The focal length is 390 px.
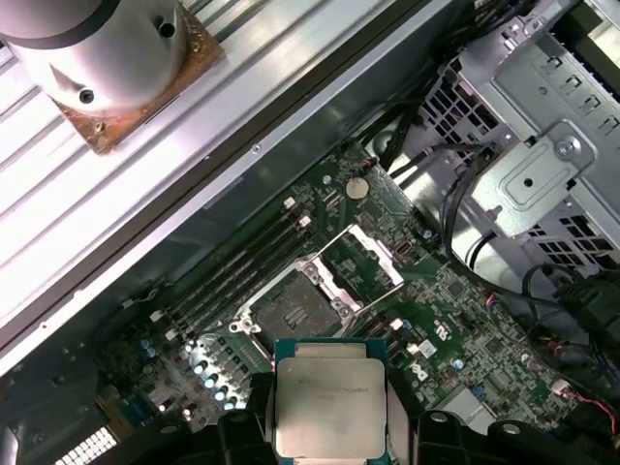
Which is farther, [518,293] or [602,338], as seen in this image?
[518,293]

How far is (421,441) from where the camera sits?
0.099m

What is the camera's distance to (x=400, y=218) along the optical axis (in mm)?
340

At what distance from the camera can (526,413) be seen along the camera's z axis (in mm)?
326

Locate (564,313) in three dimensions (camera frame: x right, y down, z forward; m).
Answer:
(0.217, 0.065, 0.322)

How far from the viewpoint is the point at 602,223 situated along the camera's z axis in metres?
0.258

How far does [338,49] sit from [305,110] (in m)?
0.036

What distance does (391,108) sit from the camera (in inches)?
14.17

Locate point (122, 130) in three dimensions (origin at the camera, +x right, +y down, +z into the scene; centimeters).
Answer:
(-17.4, -10.0, 35.9)

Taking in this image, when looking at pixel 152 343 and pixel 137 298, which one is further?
pixel 152 343

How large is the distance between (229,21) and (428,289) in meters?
0.319

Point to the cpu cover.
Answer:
(364, 261)

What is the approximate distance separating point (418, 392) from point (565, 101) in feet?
0.822

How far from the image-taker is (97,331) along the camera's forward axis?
0.289m

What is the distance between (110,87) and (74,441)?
0.906ft

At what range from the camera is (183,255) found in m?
0.301

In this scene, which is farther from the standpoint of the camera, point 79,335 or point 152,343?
point 152,343

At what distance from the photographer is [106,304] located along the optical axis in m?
0.259
